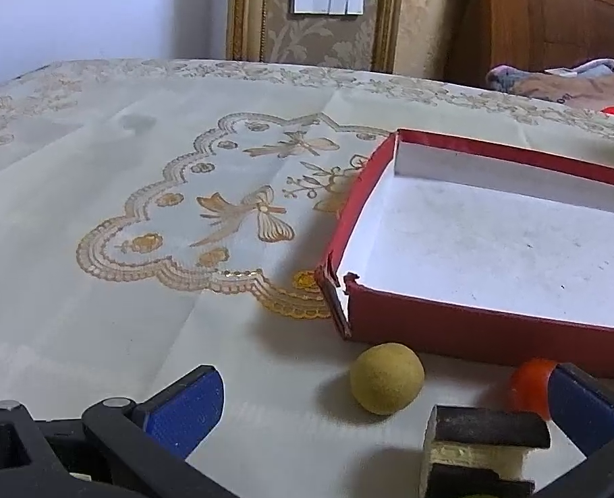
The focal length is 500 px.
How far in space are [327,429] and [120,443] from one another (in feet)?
0.34

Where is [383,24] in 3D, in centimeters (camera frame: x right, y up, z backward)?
(16.2, 51.5, -106.9)

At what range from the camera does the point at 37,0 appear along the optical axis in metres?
0.73

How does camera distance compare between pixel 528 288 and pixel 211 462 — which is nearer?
pixel 211 462

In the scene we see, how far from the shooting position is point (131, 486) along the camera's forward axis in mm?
76

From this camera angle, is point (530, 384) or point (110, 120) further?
point (110, 120)

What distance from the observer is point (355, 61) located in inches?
42.62

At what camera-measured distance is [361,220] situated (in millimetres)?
274

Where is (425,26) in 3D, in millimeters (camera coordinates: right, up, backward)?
(286, 570, -1175)

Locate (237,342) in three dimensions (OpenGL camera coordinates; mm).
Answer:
(-30, -40, -212)

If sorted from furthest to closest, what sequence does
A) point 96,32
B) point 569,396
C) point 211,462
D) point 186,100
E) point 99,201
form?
point 96,32
point 186,100
point 99,201
point 211,462
point 569,396

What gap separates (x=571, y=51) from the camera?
1.37 metres

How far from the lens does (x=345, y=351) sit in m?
0.21

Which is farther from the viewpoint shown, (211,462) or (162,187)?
(162,187)

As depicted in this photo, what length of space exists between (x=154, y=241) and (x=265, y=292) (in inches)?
3.15

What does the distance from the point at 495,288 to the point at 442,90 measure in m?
0.44

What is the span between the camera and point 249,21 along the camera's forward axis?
2.932 feet

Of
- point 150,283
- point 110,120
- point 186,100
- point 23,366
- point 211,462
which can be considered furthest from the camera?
point 186,100

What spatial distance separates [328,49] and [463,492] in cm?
103.1

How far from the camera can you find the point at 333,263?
0.693 ft

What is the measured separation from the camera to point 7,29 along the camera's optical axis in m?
0.72

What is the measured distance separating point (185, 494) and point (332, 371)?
13.5cm

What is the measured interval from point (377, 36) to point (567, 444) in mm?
1076
